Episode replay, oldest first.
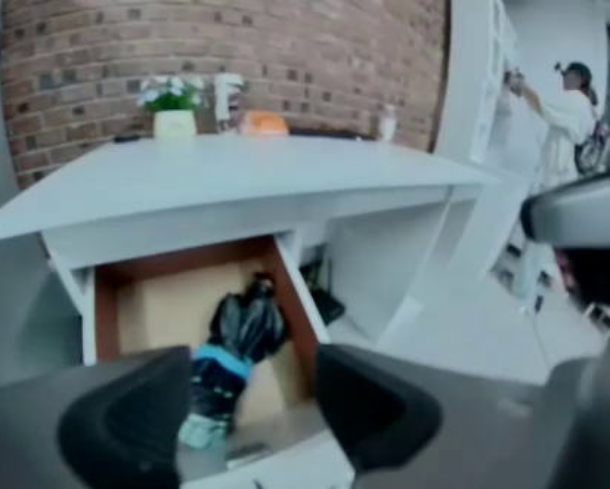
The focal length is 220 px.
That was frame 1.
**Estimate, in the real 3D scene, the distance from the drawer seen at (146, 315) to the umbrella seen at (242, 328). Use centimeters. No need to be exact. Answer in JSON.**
{"answer_cm": 16}

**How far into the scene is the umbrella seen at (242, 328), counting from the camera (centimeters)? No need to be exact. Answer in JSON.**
{"answer_cm": 29}

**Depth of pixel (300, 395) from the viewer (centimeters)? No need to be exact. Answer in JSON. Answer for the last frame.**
{"answer_cm": 32}

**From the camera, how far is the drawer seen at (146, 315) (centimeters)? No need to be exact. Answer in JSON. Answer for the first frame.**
{"answer_cm": 29}

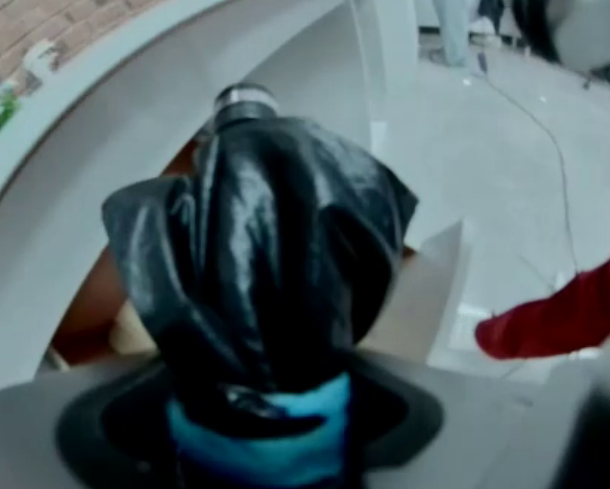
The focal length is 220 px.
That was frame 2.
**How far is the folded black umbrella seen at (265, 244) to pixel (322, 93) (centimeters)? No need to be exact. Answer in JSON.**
{"answer_cm": 74}

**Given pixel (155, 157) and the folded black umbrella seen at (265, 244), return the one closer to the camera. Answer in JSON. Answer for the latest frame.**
{"answer": "folded black umbrella seen at (265, 244)"}

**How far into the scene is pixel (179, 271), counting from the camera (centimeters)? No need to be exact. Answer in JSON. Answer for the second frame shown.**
{"answer_cm": 6}

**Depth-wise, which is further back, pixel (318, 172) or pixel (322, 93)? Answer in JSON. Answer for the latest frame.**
{"answer": "pixel (322, 93)"}

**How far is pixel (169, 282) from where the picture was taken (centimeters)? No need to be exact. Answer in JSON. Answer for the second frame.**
{"answer_cm": 6}

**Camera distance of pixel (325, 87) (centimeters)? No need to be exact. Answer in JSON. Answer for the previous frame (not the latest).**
{"answer_cm": 80}

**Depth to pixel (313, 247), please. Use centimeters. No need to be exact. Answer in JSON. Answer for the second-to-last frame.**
{"answer_cm": 109}

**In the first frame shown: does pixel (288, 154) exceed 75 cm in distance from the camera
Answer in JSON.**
{"answer": false}

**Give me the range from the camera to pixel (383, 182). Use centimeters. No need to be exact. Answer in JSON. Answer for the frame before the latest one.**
{"answer_cm": 29}

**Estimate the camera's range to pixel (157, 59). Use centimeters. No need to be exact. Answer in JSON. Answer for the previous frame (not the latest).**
{"answer_cm": 43}

